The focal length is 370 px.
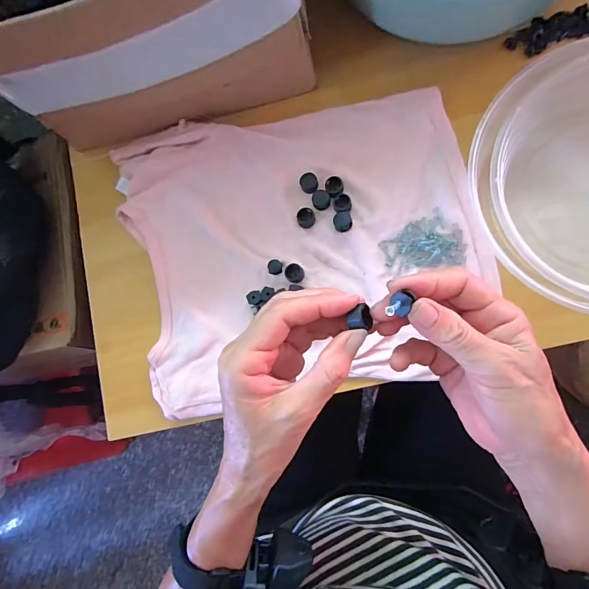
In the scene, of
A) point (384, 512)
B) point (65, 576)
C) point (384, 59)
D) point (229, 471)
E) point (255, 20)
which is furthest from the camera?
point (65, 576)

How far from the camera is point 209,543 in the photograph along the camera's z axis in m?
0.237

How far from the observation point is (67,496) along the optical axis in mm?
894

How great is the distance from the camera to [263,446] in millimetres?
207

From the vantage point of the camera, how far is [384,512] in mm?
344

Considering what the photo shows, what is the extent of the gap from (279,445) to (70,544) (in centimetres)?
98.9

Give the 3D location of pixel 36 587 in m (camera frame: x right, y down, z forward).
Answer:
(-0.621, 0.710, 0.856)

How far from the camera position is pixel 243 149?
383 mm

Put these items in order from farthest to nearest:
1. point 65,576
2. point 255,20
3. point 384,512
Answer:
point 65,576
point 384,512
point 255,20

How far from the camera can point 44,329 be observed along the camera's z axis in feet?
1.524

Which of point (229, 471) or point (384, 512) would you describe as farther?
point (384, 512)

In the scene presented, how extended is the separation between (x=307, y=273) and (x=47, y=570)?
1053 millimetres

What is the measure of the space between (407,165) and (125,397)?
36.5 cm

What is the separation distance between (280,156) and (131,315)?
23.4 centimetres

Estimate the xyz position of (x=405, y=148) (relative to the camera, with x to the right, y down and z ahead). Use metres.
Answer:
(0.106, -0.135, 0.354)

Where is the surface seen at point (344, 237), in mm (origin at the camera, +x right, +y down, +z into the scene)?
(48, -52, 350)

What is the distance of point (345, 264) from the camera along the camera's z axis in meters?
0.345

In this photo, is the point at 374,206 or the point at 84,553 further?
the point at 84,553

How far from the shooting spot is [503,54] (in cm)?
35.9

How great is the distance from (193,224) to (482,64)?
0.321 m

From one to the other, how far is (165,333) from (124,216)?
0.430ft

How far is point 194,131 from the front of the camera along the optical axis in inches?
15.38
